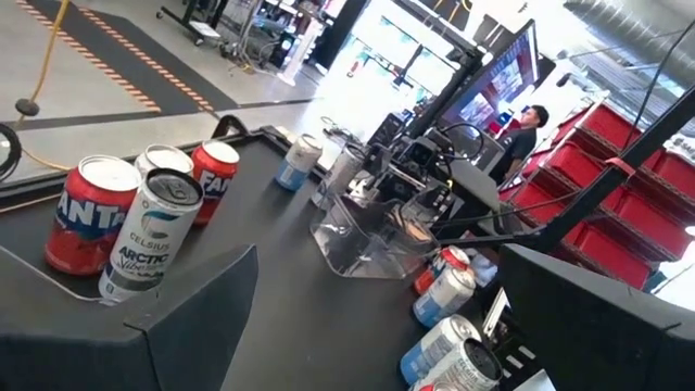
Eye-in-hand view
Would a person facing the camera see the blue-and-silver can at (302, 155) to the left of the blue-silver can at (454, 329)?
no

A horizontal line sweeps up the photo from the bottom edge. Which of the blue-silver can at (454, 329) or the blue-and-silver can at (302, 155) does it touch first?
the blue-silver can

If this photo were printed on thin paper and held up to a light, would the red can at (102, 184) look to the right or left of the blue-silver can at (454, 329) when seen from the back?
right

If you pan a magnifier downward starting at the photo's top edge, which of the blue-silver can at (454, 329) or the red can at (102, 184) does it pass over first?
the red can

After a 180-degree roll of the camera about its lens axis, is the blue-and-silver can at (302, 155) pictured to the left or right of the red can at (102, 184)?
left

